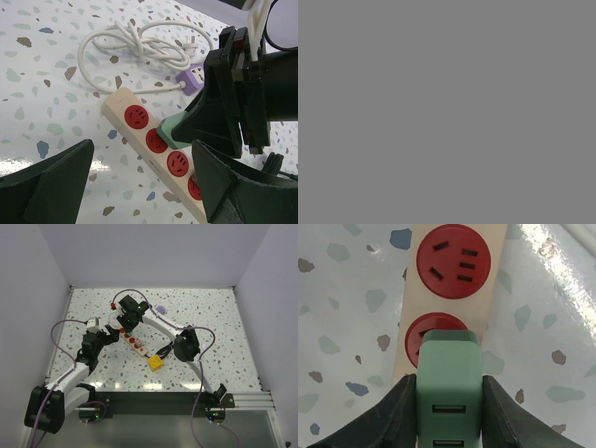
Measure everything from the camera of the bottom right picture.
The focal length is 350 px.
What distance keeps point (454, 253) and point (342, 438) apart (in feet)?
0.37

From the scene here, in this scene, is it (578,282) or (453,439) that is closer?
(453,439)

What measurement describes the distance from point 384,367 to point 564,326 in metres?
0.12

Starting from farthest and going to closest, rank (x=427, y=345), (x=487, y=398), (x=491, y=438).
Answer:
(x=427, y=345)
(x=487, y=398)
(x=491, y=438)

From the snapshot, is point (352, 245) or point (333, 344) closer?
point (352, 245)

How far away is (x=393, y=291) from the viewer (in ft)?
0.69

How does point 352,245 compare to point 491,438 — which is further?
point 352,245

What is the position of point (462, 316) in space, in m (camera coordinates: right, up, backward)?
(0.008, 0.010, -0.182)

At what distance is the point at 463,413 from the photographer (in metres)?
0.13

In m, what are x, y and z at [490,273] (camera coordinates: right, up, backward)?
(0.021, 0.031, -0.173)

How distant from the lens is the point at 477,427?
0.14 m

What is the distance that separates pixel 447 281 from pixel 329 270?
82 mm

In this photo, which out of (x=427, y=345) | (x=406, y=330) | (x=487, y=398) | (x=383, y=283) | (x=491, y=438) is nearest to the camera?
(x=491, y=438)

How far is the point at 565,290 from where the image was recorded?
199 millimetres

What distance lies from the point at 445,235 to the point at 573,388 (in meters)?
0.12

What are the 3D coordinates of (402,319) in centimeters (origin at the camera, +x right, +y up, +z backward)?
(-2.4, 0.9, -18.7)

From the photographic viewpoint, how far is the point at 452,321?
181 millimetres

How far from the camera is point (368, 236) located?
203mm

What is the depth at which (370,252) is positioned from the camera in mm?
206

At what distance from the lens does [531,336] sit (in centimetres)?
21.0

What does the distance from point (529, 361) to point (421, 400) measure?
0.341 feet

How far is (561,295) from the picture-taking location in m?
0.20
